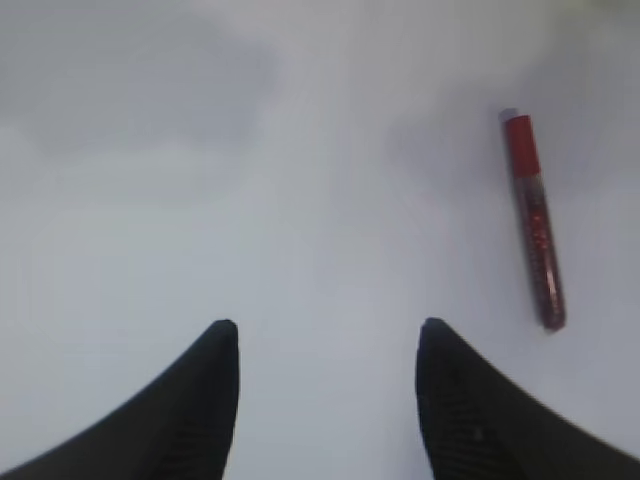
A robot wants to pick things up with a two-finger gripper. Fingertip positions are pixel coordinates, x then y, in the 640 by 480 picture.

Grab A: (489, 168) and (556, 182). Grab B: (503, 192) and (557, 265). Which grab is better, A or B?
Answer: A

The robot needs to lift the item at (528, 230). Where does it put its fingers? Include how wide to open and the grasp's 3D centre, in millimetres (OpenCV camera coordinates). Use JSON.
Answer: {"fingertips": [[502, 234], [561, 217]], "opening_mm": 37, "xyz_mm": [122, 2, 287]}

